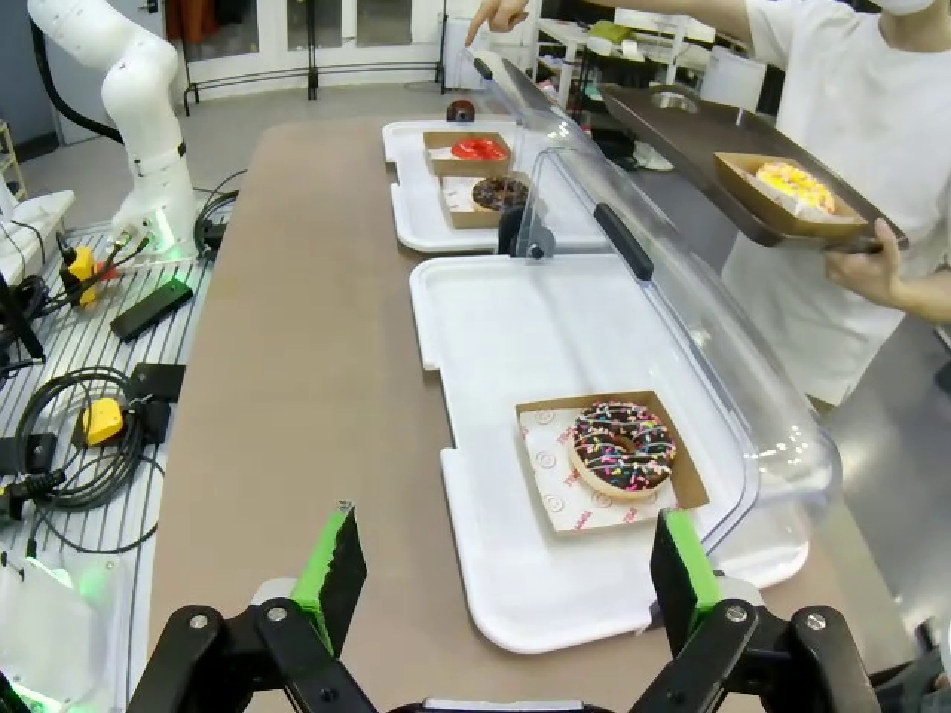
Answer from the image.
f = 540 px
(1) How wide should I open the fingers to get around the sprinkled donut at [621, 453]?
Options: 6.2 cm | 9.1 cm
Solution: 9.1 cm
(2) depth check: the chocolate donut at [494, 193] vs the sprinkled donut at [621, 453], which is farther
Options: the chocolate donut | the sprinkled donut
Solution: the chocolate donut
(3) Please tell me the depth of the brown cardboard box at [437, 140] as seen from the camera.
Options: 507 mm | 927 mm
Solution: 927 mm
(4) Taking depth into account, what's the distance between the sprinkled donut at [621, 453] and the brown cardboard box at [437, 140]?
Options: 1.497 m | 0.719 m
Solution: 0.719 m
